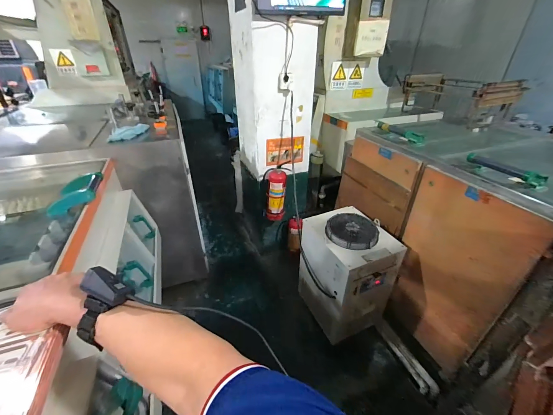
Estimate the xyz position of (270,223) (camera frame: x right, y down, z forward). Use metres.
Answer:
(-0.058, 0.146, 2.305)

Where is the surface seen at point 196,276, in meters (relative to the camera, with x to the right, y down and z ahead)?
(-0.613, 0.531, 1.926)

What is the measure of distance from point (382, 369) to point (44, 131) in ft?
10.42

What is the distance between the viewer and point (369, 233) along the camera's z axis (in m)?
1.39

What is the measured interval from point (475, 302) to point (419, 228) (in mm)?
450

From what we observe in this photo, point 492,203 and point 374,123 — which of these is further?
point 374,123

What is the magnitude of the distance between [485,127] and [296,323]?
81.29 inches

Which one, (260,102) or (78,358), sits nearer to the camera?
(78,358)

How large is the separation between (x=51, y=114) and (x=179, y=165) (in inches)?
60.32

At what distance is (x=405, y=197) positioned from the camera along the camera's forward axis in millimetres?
1379

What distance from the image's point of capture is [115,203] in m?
1.23

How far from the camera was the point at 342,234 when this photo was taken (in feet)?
4.61

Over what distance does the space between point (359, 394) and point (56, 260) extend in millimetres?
1720

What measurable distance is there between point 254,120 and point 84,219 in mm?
1187

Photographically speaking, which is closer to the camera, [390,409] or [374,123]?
[390,409]

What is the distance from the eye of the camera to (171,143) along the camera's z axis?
1.46 metres

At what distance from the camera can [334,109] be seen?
2150 mm

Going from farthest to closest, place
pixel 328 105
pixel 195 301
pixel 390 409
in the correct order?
pixel 328 105
pixel 195 301
pixel 390 409

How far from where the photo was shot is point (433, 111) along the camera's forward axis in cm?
206.7

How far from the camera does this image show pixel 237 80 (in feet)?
6.45

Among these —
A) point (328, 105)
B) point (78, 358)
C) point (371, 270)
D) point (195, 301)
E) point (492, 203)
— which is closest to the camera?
point (78, 358)

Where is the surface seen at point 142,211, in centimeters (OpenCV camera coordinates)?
(-73.8, 2.4, 138.7)

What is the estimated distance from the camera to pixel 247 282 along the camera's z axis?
7.413ft
